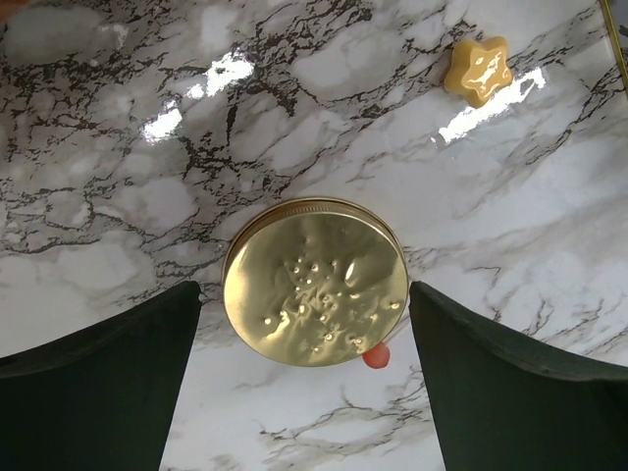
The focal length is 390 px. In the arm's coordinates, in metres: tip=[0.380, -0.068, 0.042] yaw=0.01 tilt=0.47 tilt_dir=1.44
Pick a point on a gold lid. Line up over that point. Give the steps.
Gold lid: at (315, 274)
Spot straight below the gripper: (299, 269)
Error right in the picture ≈ 0.007 m
Error up in the picture ≈ -0.002 m
Picture right, in the arm's axes = (cos(yaw), sin(yaw)) = (cos(0.01), sin(0.01)) = (1.000, 0.010)
Picture up, in the arm's axes = (-sin(yaw), cos(yaw)) = (-0.010, 1.000)
Move = error right × picture right + error up × picture up = 0.007 × (1.000, 0.010) + (-0.002) × (-0.010, 1.000) = (0.007, -0.002) m
Goal = tip + move = (0.380, -0.068) + (0.007, -0.002) = (0.387, -0.070) m
Distance to move = √(0.007² + (-0.002)²) = 0.007 m
Lined up before moving (within 0.02 m)? 0.007 < 0.02, so yes
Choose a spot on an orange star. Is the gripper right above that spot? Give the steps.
Orange star: at (478, 73)
Spot straight below the gripper: (299, 269)
Error right in the picture ≈ 0.063 m
Error up in the picture ≈ 0.076 m
Picture right, in the arm's axes = (cos(yaw), sin(yaw)) = (cos(0.01), sin(0.01)) = (1.000, 0.010)
Picture up, in the arm's axes = (-sin(yaw), cos(yaw)) = (-0.010, 1.000)
Move = error right × picture right + error up × picture up = 0.063 × (1.000, 0.010) + 0.076 × (-0.010, 1.000) = (0.062, 0.077) m
Goal = tip + move = (0.380, -0.068) + (0.062, 0.077) = (0.442, 0.009) m
Distance to move = √(0.062² + 0.077²) = 0.099 m
Lined up (within 0.02 m)? 0.099 ≥ 0.02, so no
